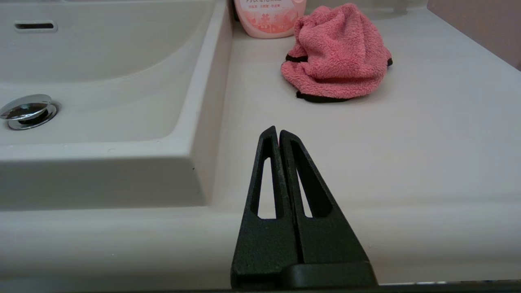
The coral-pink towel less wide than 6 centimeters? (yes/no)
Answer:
no
